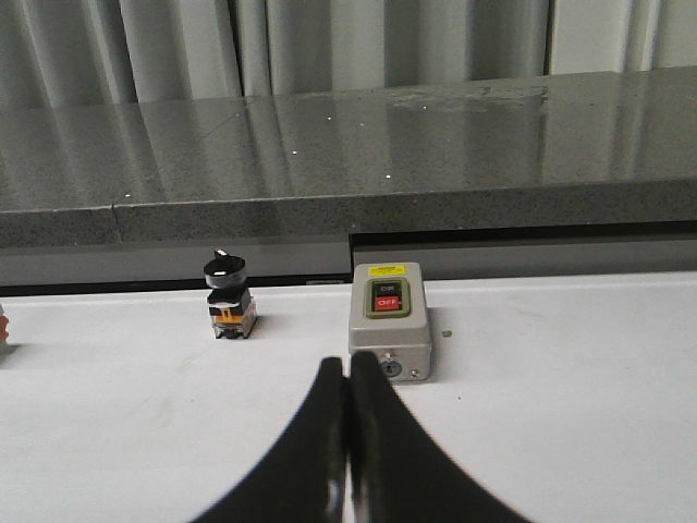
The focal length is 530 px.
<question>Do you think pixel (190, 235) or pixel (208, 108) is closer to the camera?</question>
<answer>Should be pixel (190, 235).</answer>
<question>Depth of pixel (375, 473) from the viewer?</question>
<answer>It's roughly 0.071 m from the lens.</answer>
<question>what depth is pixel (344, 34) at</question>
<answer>1.036 m, roughly.</answer>
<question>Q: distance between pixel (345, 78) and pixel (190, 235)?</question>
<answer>My estimate is 0.661 m.</answer>
